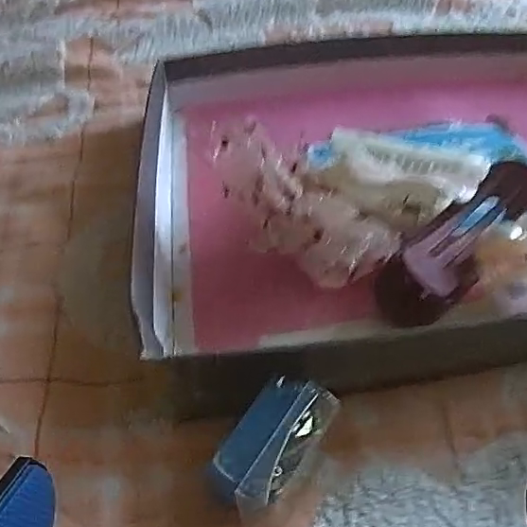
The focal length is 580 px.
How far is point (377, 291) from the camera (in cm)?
22.7
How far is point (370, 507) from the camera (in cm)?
18.8
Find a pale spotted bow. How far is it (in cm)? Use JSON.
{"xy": [276, 196], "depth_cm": 22.0}
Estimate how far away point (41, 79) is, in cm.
39.3
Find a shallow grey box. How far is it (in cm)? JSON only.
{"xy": [479, 356], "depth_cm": 20.6}
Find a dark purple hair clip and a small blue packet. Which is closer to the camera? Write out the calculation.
Dark purple hair clip: at (440, 262), depth ≈ 22.6 cm
Small blue packet: at (273, 450), depth ≈ 17.2 cm
Depths: 17.2 < 22.6
Closer to the camera: small blue packet
